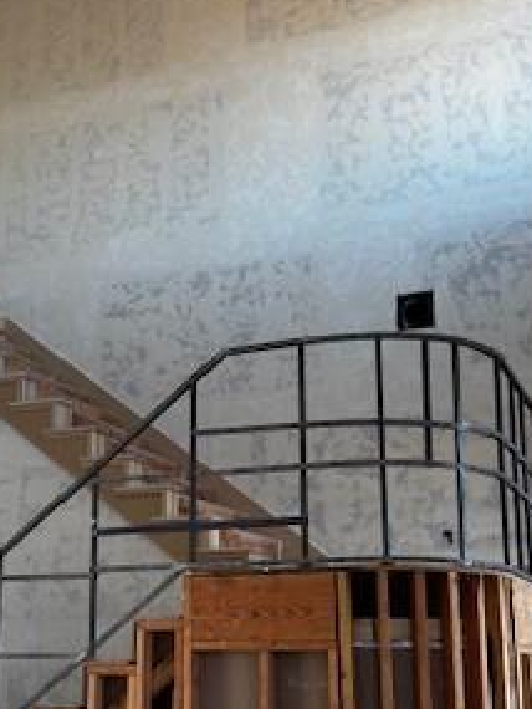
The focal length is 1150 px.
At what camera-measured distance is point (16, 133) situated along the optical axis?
32.6 feet

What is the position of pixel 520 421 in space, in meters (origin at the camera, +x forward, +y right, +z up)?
(6.61, 1.43, -0.39)

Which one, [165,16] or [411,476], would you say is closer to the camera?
[411,476]

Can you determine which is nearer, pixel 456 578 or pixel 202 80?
pixel 456 578

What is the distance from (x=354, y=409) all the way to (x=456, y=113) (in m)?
2.27

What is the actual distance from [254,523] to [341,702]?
81cm

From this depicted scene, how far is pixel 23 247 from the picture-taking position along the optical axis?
9616 mm

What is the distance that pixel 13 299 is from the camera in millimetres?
9522

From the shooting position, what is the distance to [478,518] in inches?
297

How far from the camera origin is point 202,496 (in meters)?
7.90

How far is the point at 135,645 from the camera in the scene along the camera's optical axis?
5103mm

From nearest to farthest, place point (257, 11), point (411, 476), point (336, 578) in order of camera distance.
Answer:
point (336, 578) → point (411, 476) → point (257, 11)

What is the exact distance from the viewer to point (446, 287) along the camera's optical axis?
8.15 metres

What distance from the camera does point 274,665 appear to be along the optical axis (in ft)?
15.8

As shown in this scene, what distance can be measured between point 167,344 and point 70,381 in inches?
33.9

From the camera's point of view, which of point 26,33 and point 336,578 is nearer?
point 336,578

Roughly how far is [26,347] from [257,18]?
3217mm

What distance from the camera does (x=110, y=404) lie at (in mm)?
8874

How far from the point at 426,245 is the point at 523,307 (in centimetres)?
85

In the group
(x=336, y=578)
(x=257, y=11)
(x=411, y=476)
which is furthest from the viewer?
(x=257, y=11)

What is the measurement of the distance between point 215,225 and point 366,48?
1.74m

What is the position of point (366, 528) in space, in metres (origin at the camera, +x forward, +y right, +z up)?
(7.78, 0.68, -1.18)

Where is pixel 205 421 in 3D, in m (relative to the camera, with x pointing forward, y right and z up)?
(8.56, -0.46, -0.51)
